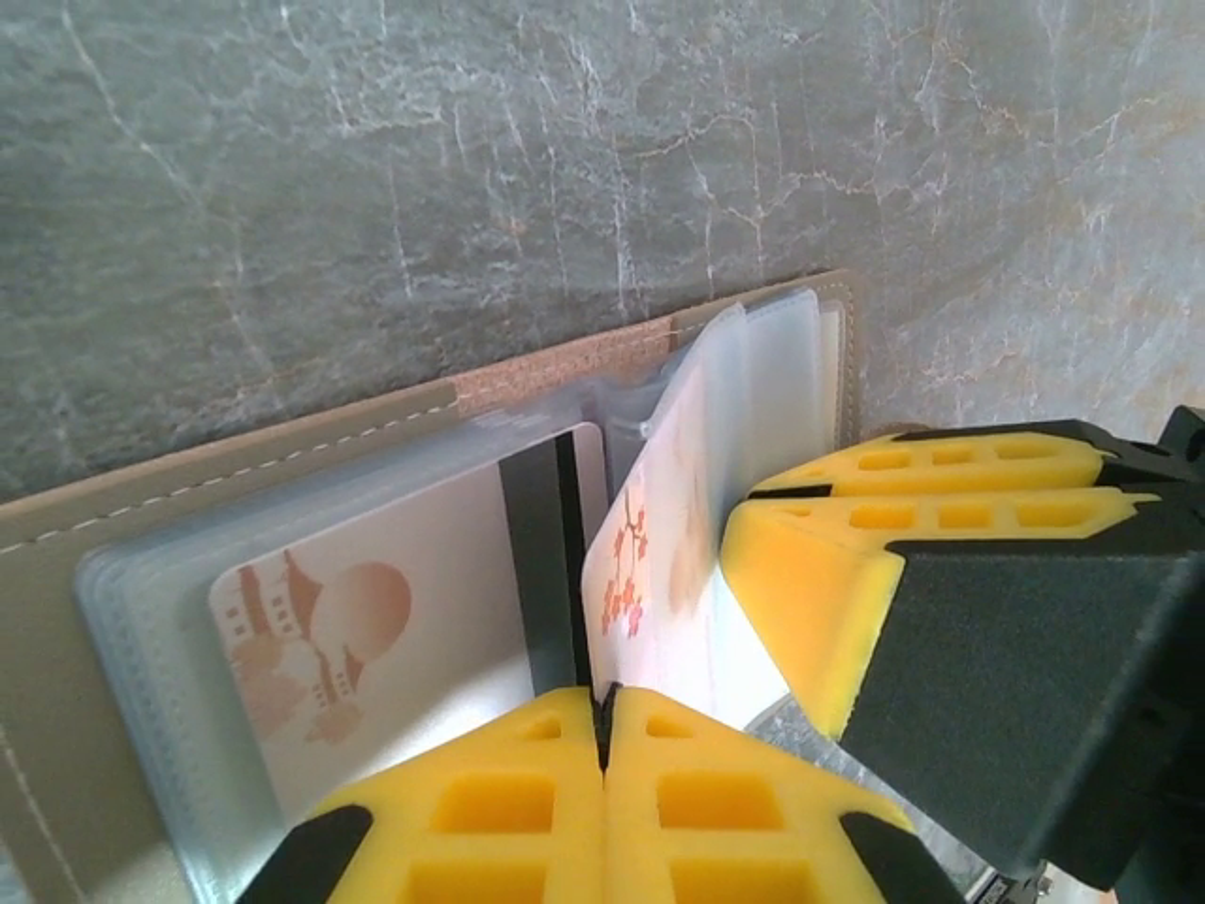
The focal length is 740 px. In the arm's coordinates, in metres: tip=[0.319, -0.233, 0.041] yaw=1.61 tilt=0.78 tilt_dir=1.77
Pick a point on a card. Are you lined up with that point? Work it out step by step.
Card: pixel (379, 639)
Where the gripper would land if lowered straight down: (519, 670)
Error right in the image: about -0.019 m
Error up in the image: about 0.014 m
Image right, in the arm's axes = (cos(yaw), sin(yaw)) = (cos(1.61), sin(1.61)) = (-0.039, 0.999)
Image up, in the arm's axes = (-sin(yaw), cos(yaw)) = (-0.999, -0.039)
Move = error right * image right + error up * image up = -0.019 * (-0.039, 0.999) + 0.014 * (-0.999, -0.039) = (-0.013, -0.020) m
Goal = tip + move = (0.319, -0.233) + (-0.013, -0.020) = (0.306, -0.253) m
Distance to move = sqrt((-0.013)^2 + (-0.020)^2) = 0.024 m
Lined up (within 0.02 m)? 0.024 >= 0.02, so no
